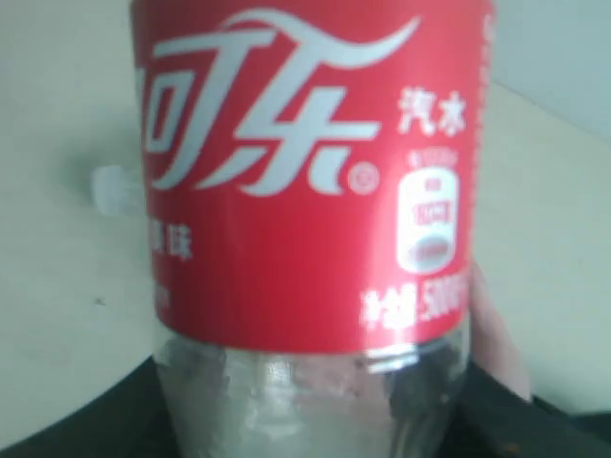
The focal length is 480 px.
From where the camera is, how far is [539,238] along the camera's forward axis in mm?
467

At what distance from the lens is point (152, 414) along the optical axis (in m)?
0.073

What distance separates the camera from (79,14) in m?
0.455

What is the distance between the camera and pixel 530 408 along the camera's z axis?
7.5 cm

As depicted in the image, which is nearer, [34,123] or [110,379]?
[110,379]

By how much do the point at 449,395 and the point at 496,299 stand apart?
394mm

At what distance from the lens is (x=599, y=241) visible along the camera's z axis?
1.565ft

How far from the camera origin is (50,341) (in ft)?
1.236

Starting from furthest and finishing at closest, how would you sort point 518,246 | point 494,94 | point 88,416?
point 494,94, point 518,246, point 88,416

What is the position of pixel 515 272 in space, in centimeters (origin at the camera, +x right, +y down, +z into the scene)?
(19.8, 4.1, 45.3)

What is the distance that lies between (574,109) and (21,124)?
21.18 inches

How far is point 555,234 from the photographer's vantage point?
1.545ft

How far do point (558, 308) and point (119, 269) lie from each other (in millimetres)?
394

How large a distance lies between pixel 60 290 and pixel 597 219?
1.648ft

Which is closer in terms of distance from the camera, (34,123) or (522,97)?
(34,123)

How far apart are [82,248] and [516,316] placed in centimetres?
38.4

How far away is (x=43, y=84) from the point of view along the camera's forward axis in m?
0.429

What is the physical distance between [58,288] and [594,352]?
469mm

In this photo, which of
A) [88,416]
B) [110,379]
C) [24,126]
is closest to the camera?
[88,416]

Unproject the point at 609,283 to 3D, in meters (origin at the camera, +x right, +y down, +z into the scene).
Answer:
(0.292, 0.052, 0.466)

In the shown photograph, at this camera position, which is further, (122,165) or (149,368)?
(122,165)

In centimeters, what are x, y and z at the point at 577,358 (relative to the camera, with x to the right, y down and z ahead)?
(24.6, 11.7, 44.0)

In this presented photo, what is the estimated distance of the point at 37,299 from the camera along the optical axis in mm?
383
